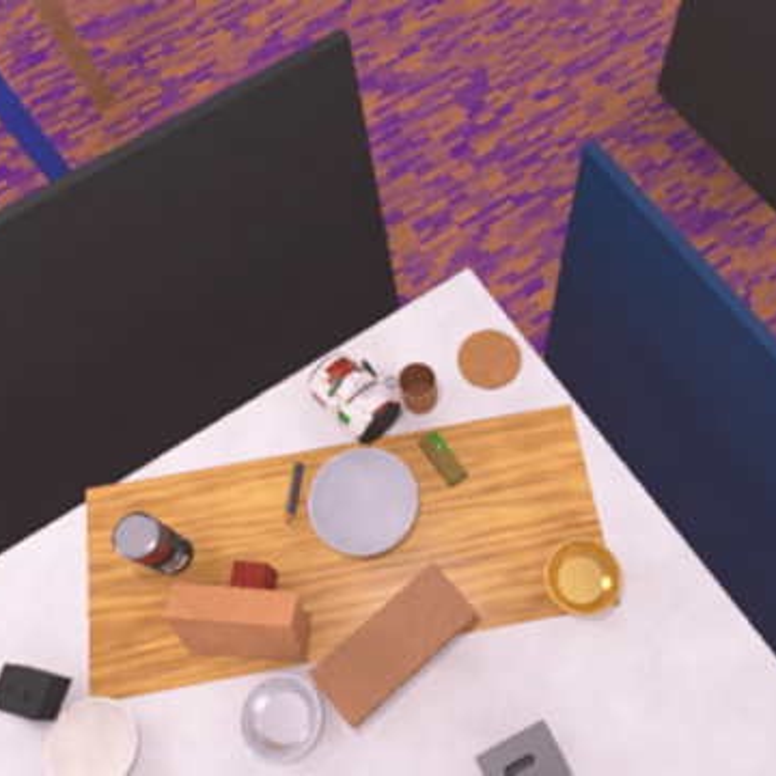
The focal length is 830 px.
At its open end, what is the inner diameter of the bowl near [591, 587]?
0.09 m

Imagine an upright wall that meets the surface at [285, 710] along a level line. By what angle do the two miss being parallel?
90°

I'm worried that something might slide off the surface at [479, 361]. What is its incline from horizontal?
0°

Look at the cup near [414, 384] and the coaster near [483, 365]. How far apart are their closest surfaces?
0.04 m

